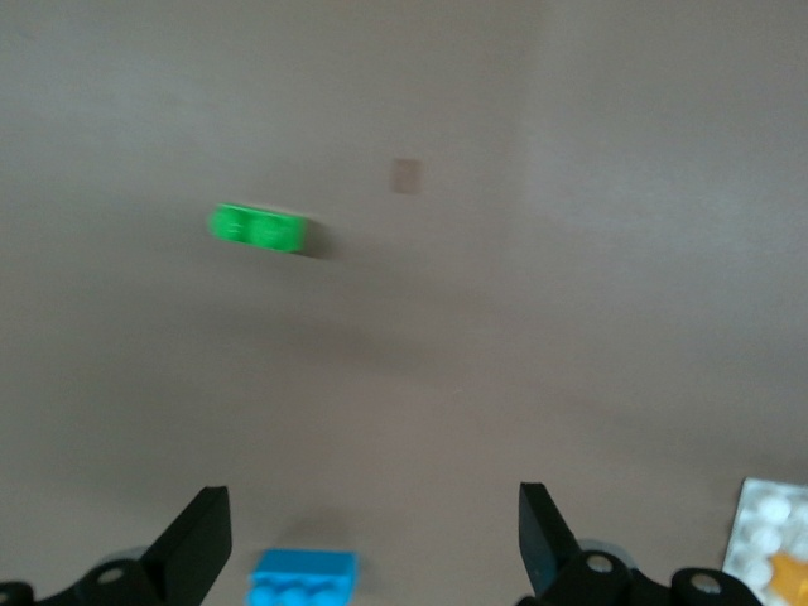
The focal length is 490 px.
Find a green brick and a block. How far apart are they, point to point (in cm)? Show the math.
Green brick: at (250, 226), depth ≈ 40.6 cm
Block: at (291, 577), depth ≈ 46.8 cm
Gap across the image ≈ 32.8 cm
Depth gap = 46.8 - 40.6 = 6.2 cm
Total distance = sqrt(gap across the image^2 + depth gap^2) = sqrt(32.8^2 + 6.2^2) = 33.4 cm
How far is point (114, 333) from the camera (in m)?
0.48
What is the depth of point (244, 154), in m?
0.44
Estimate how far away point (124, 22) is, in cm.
42.9
